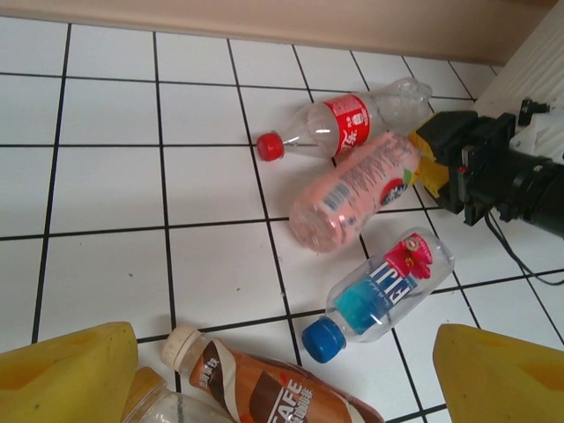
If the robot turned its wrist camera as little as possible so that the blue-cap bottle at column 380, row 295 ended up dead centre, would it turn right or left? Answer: Right.
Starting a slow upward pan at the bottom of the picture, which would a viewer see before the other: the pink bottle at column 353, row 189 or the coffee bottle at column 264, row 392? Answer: The coffee bottle.
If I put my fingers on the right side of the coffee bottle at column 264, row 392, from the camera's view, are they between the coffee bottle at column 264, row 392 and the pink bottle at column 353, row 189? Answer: Yes.
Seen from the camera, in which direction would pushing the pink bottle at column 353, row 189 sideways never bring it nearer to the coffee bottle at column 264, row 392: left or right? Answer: Right.
